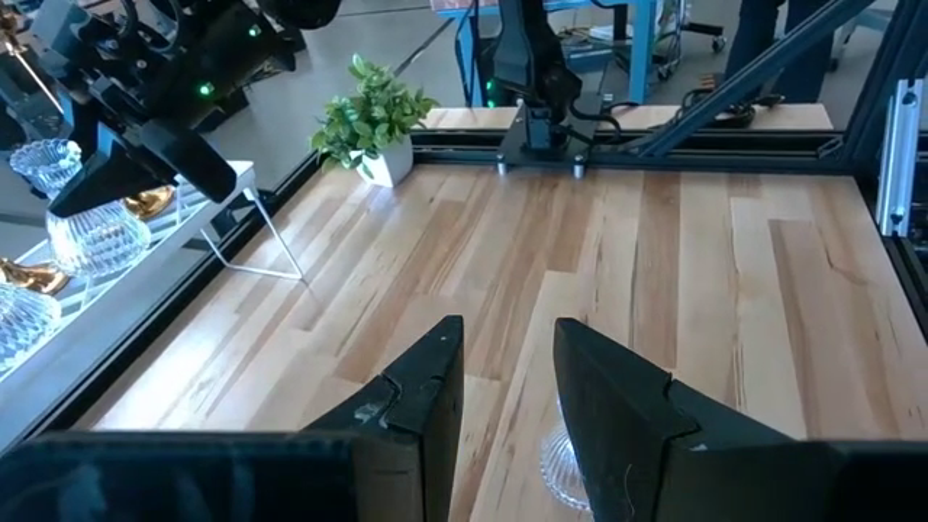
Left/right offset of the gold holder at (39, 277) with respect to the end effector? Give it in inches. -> left by 13.7 in
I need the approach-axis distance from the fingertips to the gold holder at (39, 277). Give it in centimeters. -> 24.2 cm
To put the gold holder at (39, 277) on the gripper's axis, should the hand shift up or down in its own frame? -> down
